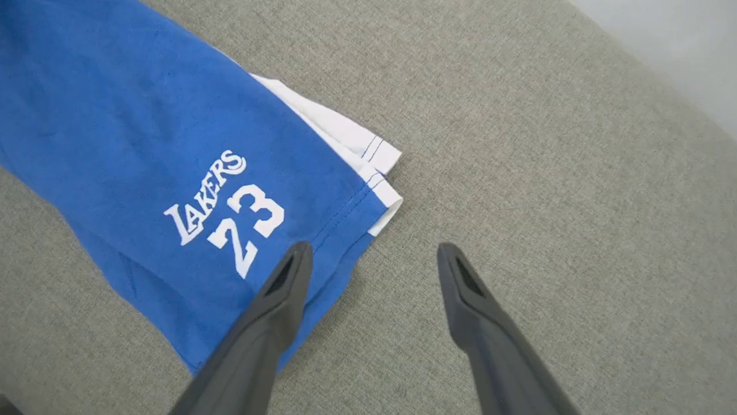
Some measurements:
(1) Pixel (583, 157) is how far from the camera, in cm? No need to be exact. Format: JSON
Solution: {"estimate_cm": 23}
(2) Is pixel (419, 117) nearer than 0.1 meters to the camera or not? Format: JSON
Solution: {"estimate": false}
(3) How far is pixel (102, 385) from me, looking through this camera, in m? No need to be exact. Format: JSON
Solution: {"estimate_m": 0.18}
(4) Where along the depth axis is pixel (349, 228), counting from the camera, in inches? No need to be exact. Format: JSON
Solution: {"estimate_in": 7}
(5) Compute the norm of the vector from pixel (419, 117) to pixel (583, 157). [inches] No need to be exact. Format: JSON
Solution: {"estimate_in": 5}
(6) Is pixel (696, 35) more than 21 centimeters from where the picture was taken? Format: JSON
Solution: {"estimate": true}
